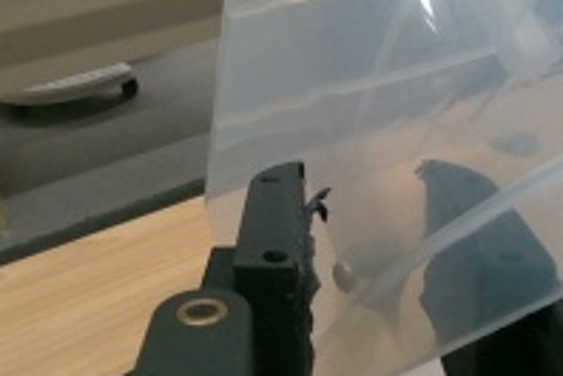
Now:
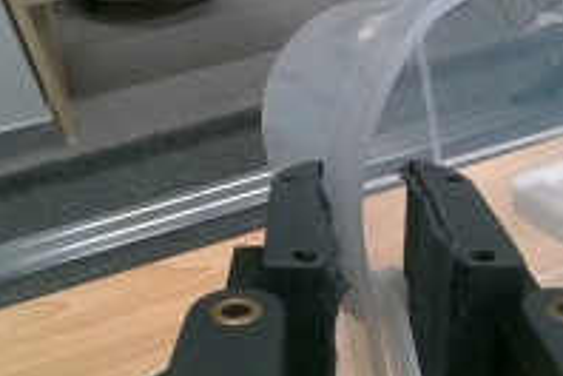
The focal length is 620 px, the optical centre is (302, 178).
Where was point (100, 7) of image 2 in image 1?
[28, 113]
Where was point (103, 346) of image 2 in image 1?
[36, 298]
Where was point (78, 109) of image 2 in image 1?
[10, 205]
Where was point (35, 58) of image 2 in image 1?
out of view
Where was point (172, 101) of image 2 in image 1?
[101, 188]
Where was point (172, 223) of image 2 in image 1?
hidden
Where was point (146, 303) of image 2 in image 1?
[71, 267]
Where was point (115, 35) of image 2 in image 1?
[43, 136]
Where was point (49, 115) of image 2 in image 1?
out of view
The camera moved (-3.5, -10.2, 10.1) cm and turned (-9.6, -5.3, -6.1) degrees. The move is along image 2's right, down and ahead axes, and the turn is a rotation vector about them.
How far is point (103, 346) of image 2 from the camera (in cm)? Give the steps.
Same point in image 1: (36, 298)
Lens distortion: small
With the camera's turn undone = (36, 298) rotated by (9.6, 5.3, 6.1) degrees = (100, 166)
Disparity in y = 166 − 346 = -180 px
Pixels from centre = 166 − 178 = -12 px
Depth = (focal length × move down − pixels from centre × move ahead) ÷ disparity = (620 × (-10.2) − (-12) × 10.1) ÷ (-180) = (-6324 − (-121.2)) ÷ (-180) = -6202.8 ÷ (-180) = 34.5 cm
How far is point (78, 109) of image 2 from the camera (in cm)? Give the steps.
Same point in image 1: (10, 205)
Lens distortion: small
With the camera's turn undone = (10, 205) rotated by (9.6, 5.3, 6.1) degrees = (79, 74)
Disparity in y = 74 − 109 = -35 px
Pixels from centre = 74 − 178 = -104 px
Depth = (focal length × move down − pixels from centre × move ahead) ÷ disparity = (620 × (-10.2) − (-104) × 10.1) ÷ (-35) = (-6324 − (-1050.4)) ÷ (-35) = -5273.6 ÷ (-35) = 150.7 cm
